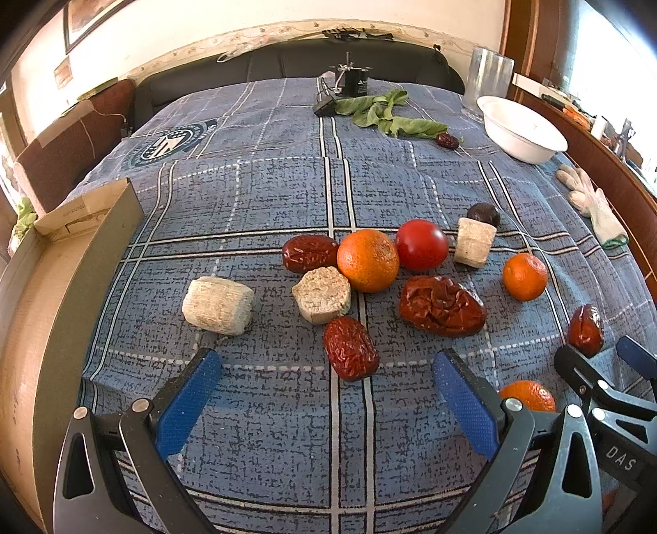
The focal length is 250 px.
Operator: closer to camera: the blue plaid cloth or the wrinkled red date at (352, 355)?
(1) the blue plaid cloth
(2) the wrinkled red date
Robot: 2
